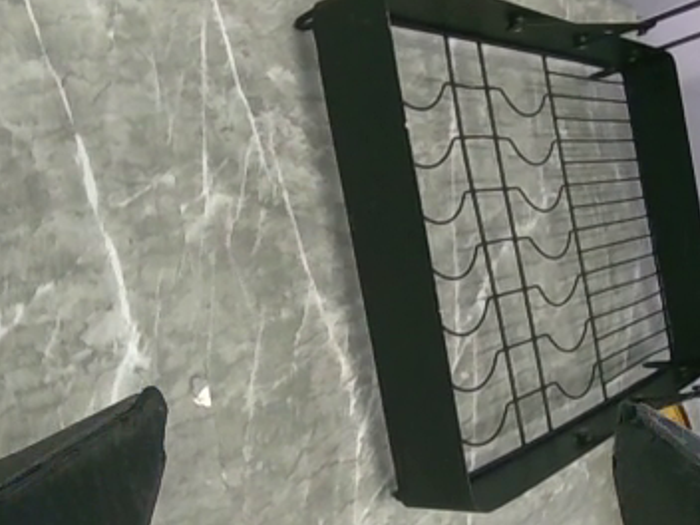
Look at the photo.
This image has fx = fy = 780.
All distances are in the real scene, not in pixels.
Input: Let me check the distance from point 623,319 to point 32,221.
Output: approx. 49.1 cm
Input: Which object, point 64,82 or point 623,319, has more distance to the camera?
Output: point 623,319
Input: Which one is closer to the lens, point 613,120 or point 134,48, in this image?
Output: point 134,48
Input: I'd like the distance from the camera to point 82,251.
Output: approx. 34.0 cm
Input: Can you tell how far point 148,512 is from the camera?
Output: approx. 14.3 cm
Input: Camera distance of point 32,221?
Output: approx. 32.7 cm
